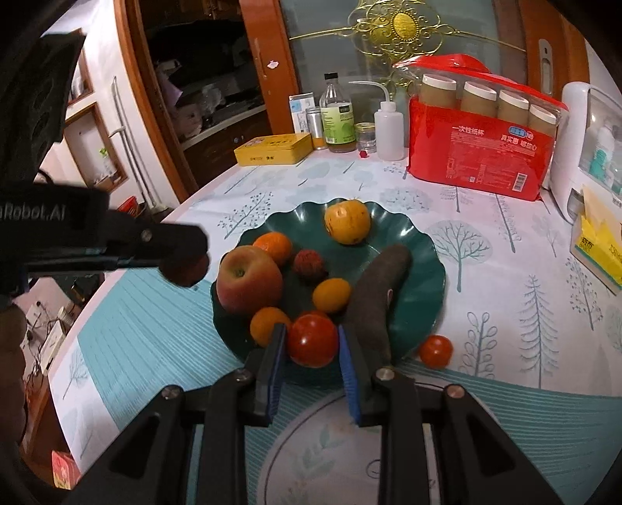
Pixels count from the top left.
The range from the camera to the tomato at x=313, y=340 is 11.0 cm.
In terms of distance to the camera, between pixel x=291, y=86 and pixel x=418, y=242 the larger belongs to pixel x=291, y=86.
Out of pixel x=363, y=147 and pixel x=222, y=343, closest to the camera is pixel x=222, y=343.
From the camera's viewpoint, the farther of pixel x=417, y=242 and pixel x=256, y=434 is pixel x=417, y=242.
Along the camera's viewing axis, pixel x=307, y=381 is 16.3 cm out.
